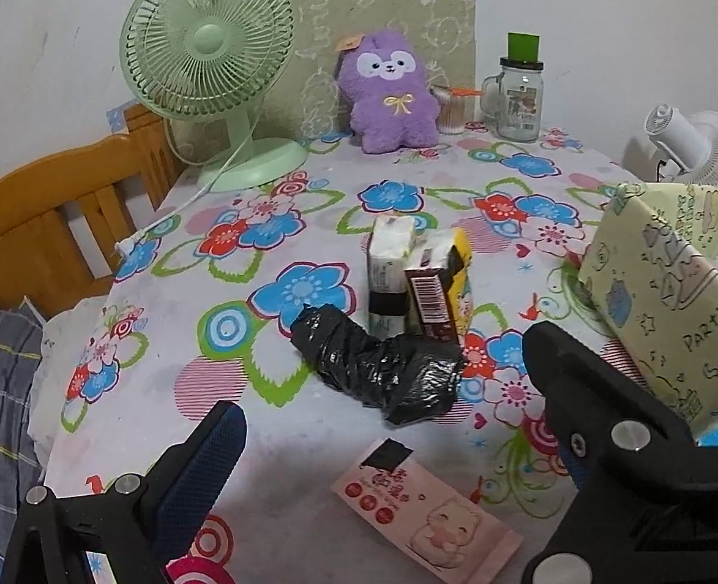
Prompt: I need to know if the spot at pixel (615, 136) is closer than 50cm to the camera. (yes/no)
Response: No.

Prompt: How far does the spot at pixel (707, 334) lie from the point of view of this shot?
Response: 13.2cm.

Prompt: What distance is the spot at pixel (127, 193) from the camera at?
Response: 61.5cm.

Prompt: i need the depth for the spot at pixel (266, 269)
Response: 33.6cm.

